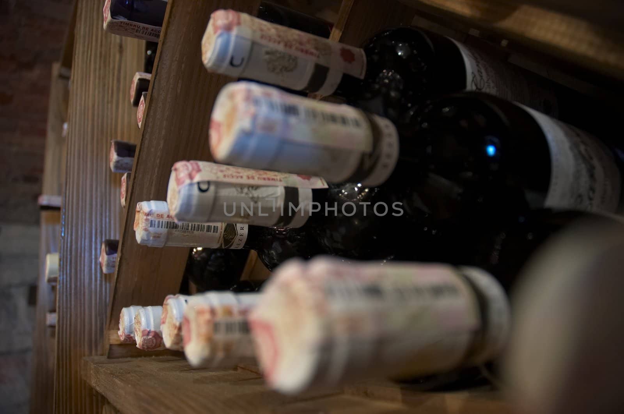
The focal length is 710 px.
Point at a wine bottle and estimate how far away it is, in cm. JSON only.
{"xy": [366, 67], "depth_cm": 34.7}
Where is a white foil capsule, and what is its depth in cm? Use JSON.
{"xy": [148, 328], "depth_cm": 42.3}
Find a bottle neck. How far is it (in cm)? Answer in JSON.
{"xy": [281, 56], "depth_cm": 30.6}
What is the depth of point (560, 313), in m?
0.23
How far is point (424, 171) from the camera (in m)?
0.32
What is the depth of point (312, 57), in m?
0.31
